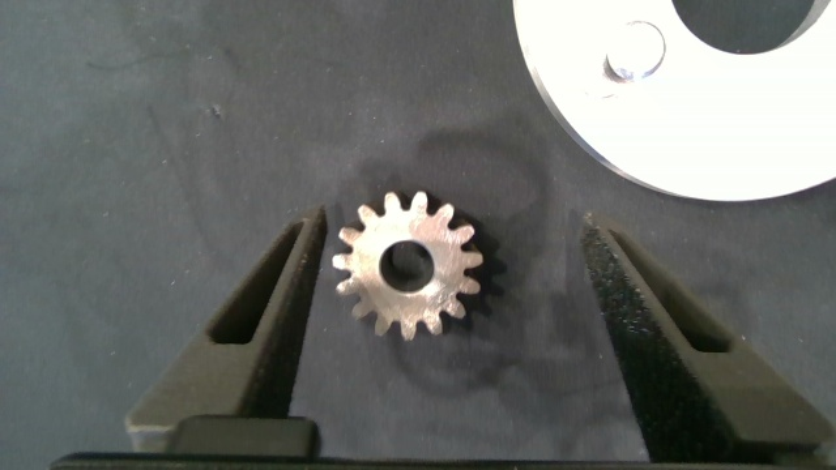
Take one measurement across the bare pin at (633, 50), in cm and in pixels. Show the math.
True span ≈ 1.5 cm
Opposite edges: (608, 50), (664, 50)
Apparent span = 664 - 608 = 56 px
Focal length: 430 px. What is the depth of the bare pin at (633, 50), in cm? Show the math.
Depth = focal length * true span / apparent span = 430 * 1.5 / 56 = 11.5 cm
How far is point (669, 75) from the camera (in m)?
0.12
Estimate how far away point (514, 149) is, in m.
0.14
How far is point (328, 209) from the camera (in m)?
0.14
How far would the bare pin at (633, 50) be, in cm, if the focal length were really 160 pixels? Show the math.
Depth = focal length * true span / apparent span = 160 * 1.5 / 56 = 4.3 cm
